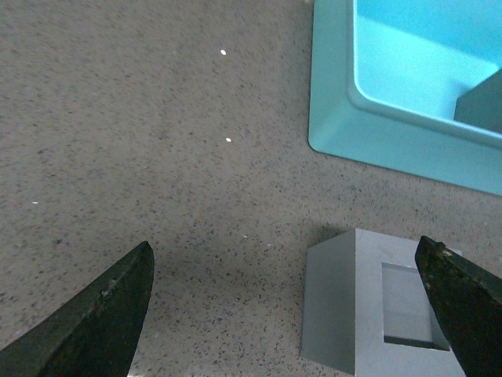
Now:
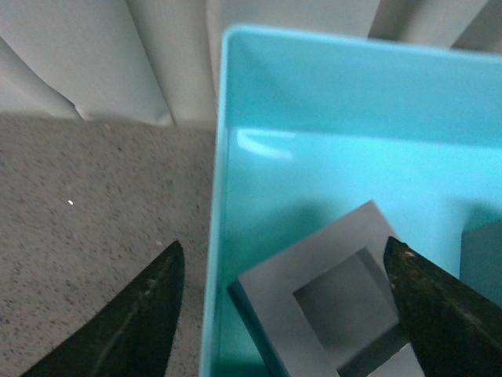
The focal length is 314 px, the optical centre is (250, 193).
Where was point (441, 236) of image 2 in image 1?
[444, 97]
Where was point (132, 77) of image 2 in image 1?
out of view
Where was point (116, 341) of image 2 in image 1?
on the gripper
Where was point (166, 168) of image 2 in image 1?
[272, 17]
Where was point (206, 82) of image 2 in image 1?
out of view
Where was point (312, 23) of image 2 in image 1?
out of view
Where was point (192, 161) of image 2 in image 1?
[289, 17]
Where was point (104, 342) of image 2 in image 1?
on the gripper
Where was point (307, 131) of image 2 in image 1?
[365, 15]
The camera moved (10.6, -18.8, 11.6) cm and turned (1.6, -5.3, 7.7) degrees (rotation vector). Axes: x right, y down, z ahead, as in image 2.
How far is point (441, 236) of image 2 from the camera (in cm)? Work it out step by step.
Match in image 1: (444, 97)
Lens distortion: small
With the camera's turn undone = (444, 97) rotated by (-1.6, 5.3, -7.7) degrees = (469, 72)
Shift in y = 72 − 236 = -164 px
Pixels from centre = 72 − 193 = -121 px
Depth = (focal length × move down − pixels from centre × move ahead) / shift = (314 × (-18.8) − (-121) × 11.6) / (-164) = (-5903.2 − (-1403.6)) / (-164) = -4499.6 / (-164) = 27.4 cm
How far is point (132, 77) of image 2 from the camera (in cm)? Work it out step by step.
Match in image 1: out of view, so can't triangulate
Estimated depth ≈ 22.4 cm
